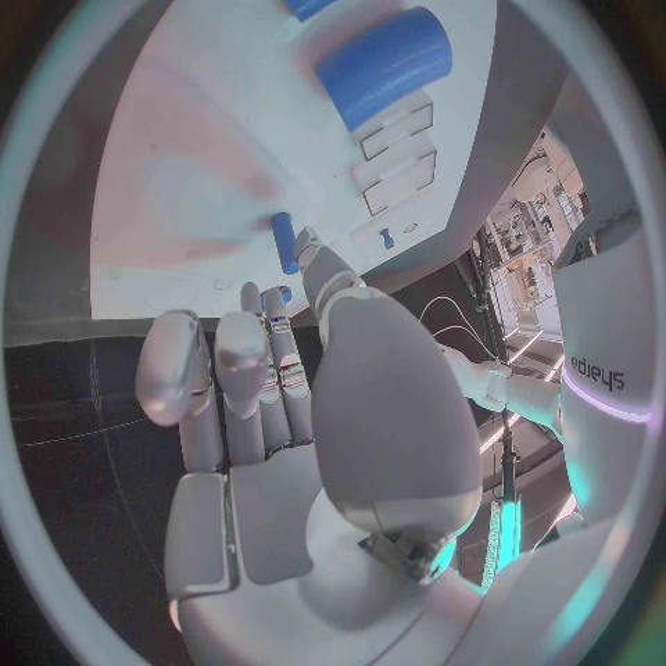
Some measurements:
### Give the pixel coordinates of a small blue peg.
[283, 243]

